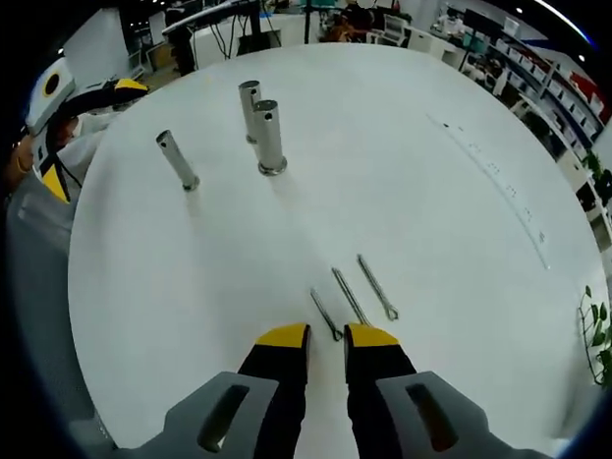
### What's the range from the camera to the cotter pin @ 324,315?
Around 12.6 cm.

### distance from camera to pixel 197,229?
Pixel 197,229 sits about 15.5 cm away.

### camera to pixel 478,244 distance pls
Maybe 14.6 cm.

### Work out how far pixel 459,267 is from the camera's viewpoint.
The camera is 13.7 cm from pixel 459,267.

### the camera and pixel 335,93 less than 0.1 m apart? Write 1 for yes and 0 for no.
0

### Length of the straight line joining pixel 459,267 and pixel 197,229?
They're about 21.9 cm apart.

